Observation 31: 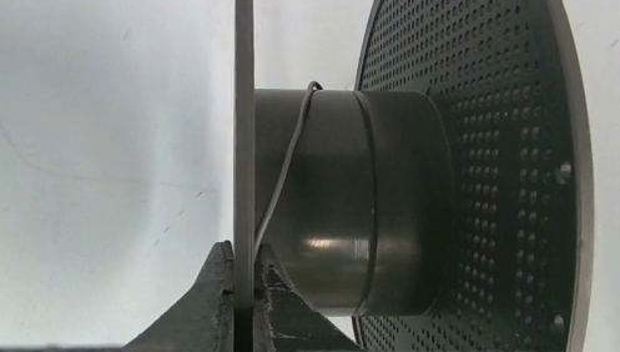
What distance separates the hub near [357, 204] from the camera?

The hub near [357, 204] appears at a camera distance of 16.0 centimetres.

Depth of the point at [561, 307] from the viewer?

The point at [561, 307] lies at roughly 11.0 centimetres from the camera.

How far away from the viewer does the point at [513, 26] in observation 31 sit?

The point at [513, 26] in observation 31 appears at a camera distance of 12.8 centimetres.

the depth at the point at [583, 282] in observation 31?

The camera is separated from the point at [583, 282] in observation 31 by 10.7 centimetres.

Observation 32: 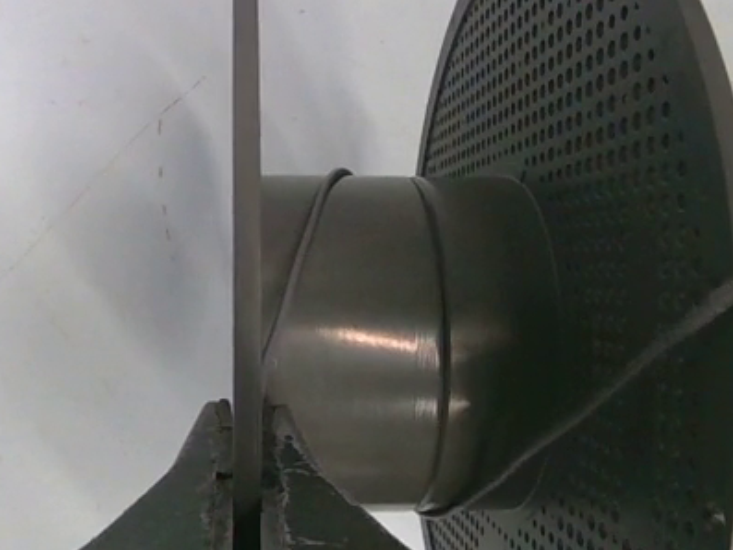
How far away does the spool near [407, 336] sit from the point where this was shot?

Seen from the camera, the spool near [407, 336] lies at a depth of 15.9 centimetres.

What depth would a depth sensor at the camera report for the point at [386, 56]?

The estimated depth of the point at [386, 56] from the camera is 32.6 centimetres.

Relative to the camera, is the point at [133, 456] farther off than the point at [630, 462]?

yes

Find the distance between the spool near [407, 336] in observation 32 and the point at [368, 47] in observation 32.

Taking depth into account, the spool near [407, 336] in observation 32 and the point at [368, 47] in observation 32 are 19.7 centimetres apart.

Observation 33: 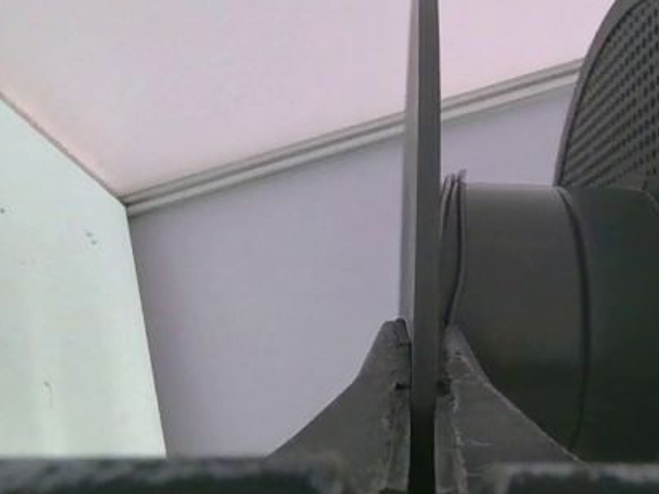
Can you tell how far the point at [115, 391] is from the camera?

The distance between the lens and the point at [115, 391] is 82.9 centimetres.

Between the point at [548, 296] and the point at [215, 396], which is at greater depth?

Depth comparison of the point at [548, 296] and the point at [215, 396]: the farther is the point at [215, 396].

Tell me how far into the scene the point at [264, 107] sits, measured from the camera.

The z-distance from the camera to the point at [264, 107] is 95.8 centimetres.

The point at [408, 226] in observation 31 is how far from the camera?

Along the camera's viewing axis, the point at [408, 226] in observation 31 is 15.9 centimetres out.

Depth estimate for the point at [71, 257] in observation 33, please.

From the lens, the point at [71, 257] in observation 33 is about 83.0 centimetres away.

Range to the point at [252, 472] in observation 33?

The point at [252, 472] in observation 33 is at a depth of 3.4 centimetres.

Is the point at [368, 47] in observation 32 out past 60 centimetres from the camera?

no

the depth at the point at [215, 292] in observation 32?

The distance between the camera and the point at [215, 292] in observation 32 comes out to 33.2 centimetres.

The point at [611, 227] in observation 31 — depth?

The z-distance from the camera to the point at [611, 227] in observation 31 is 55.7 centimetres.

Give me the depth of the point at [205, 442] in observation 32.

Seen from the camera, the point at [205, 442] in observation 32 lies at a depth of 11.4 centimetres.

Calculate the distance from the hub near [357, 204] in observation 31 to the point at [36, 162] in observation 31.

The 3D distance between the hub near [357, 204] in observation 31 and the point at [36, 162] in observation 31 comes to 25.7 centimetres.

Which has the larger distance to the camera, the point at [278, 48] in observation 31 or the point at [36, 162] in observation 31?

Comparing the point at [278, 48] in observation 31 with the point at [36, 162] in observation 31, the object at greater depth is the point at [278, 48] in observation 31.

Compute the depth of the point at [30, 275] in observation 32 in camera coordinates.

Relative to the camera, the point at [30, 275] in observation 32 sits at a depth of 33.9 centimetres.

